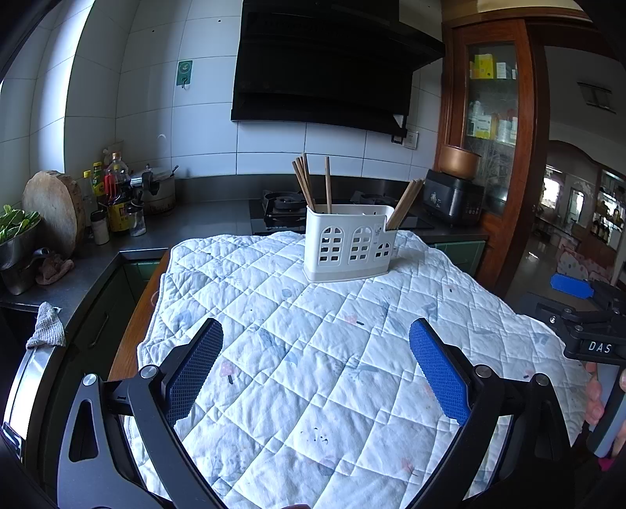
Which is farther away in this picture, the quilted white cloth at pixel (313, 352) or the white plastic utensil holder at pixel (349, 246)?
Answer:
the white plastic utensil holder
Depth comparison between the point at (255, 391) and the point at (123, 159): which is farther?
Answer:
the point at (123, 159)
Which has the lower depth value, the point at (326, 440) or the point at (187, 176)?
Answer:
the point at (326, 440)
